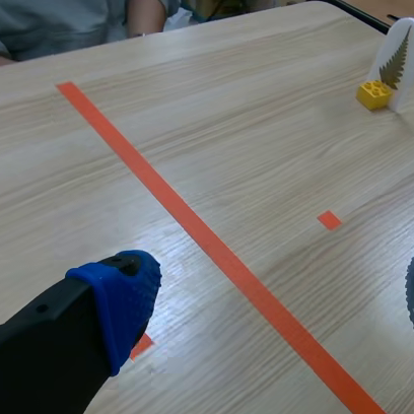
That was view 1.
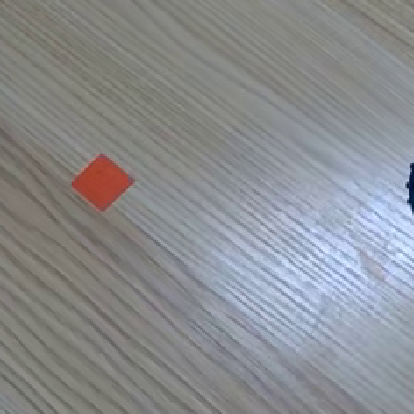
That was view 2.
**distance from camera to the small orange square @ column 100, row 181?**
305 mm.

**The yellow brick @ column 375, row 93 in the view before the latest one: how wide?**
44 mm.

